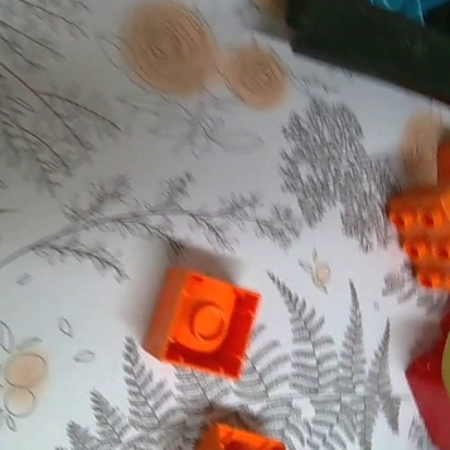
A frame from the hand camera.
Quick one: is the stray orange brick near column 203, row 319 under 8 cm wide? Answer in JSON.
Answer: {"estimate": true}
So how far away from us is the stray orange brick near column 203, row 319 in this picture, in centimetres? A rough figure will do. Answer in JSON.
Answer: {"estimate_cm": 17}
